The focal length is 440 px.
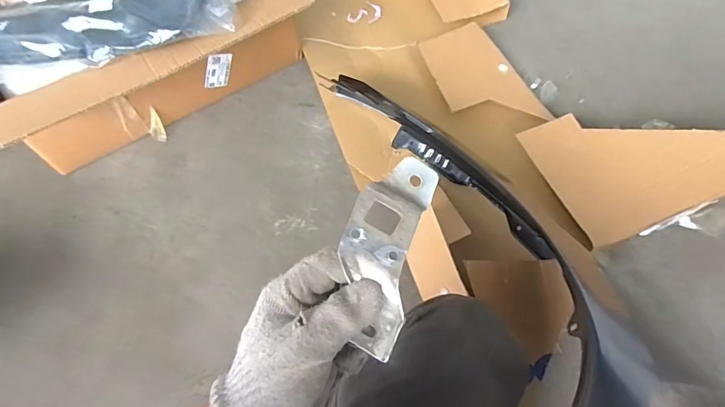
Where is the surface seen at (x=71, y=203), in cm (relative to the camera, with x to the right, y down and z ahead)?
(-63.9, -0.1, 96.8)

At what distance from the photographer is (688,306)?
824mm

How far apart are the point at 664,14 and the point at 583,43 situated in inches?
9.08

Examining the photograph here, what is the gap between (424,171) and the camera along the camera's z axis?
291 mm

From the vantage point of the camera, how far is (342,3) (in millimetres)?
1201

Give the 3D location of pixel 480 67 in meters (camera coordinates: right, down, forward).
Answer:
(0.284, -0.329, 1.062)

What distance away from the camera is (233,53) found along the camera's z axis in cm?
99.7

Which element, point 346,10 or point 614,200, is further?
point 346,10

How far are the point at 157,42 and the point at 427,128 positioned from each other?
0.513 metres

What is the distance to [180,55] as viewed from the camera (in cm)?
81.0

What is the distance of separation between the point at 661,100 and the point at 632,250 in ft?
1.304

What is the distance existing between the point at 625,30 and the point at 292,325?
1.219 meters

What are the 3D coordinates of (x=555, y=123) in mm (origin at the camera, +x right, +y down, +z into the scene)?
(408, -170, 931)

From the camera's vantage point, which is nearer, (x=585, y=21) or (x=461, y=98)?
(x=461, y=98)

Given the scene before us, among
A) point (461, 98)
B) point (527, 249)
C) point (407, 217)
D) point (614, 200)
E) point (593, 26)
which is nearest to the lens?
point (407, 217)

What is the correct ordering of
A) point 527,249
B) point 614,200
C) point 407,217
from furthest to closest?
1. point 614,200
2. point 527,249
3. point 407,217

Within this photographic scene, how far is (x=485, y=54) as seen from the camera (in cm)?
108.4

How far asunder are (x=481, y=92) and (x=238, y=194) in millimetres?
604

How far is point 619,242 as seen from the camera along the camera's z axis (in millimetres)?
855

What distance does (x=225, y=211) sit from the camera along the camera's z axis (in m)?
0.932

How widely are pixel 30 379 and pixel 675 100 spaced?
1.454 metres

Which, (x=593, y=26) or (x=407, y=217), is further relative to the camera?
(x=593, y=26)

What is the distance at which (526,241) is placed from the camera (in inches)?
31.35
